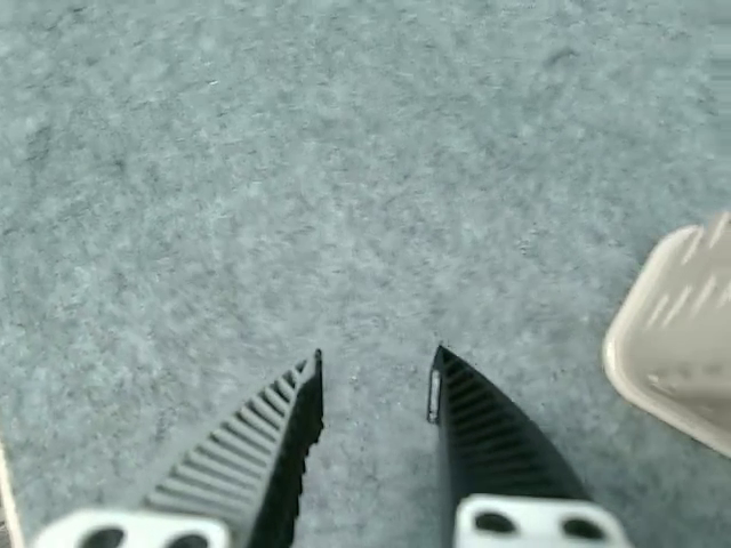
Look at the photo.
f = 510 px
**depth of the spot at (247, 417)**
4.0 inches

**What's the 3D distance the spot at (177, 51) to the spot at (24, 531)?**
8.5 inches

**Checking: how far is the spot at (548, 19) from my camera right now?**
10.0 inches

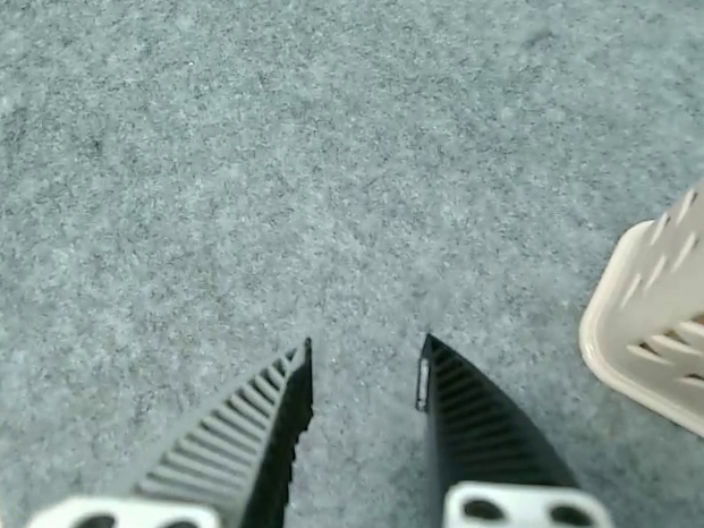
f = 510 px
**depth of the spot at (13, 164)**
9.0 inches

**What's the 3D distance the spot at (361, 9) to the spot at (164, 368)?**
7.5 inches

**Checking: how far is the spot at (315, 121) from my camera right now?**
9.1 inches

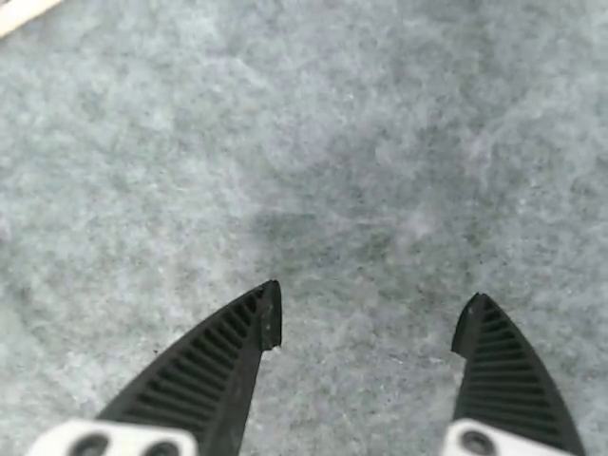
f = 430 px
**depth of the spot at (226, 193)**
4.9 inches

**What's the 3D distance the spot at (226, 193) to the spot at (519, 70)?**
3.4 inches

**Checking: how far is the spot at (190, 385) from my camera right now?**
3.3 inches

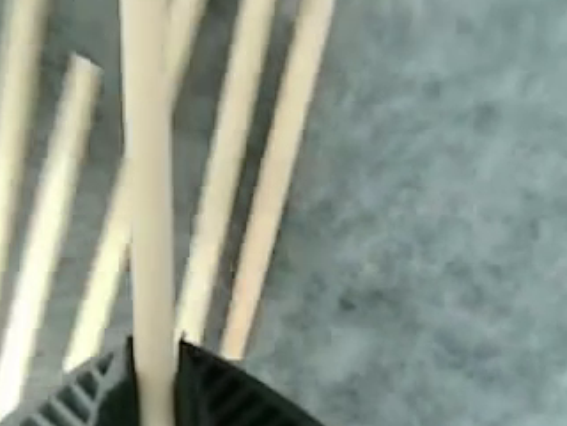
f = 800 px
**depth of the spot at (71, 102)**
6.0 inches

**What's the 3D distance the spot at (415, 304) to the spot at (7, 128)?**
3.5 inches

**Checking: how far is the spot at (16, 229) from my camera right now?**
6.2 inches

